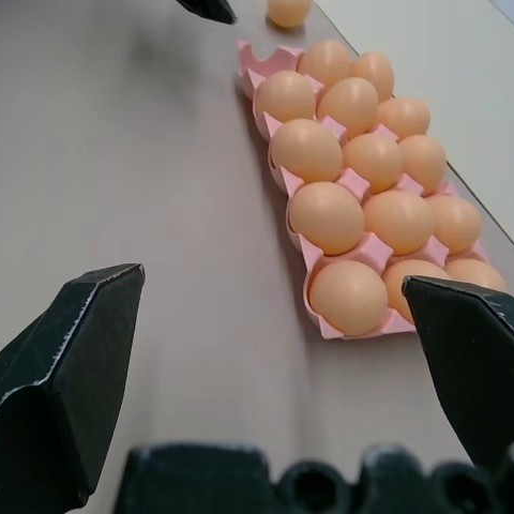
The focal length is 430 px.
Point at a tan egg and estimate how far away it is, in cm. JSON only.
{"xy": [397, 216], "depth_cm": 24.6}
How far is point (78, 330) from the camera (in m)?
0.065
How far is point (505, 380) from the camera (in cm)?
6.7
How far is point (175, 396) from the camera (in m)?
0.190
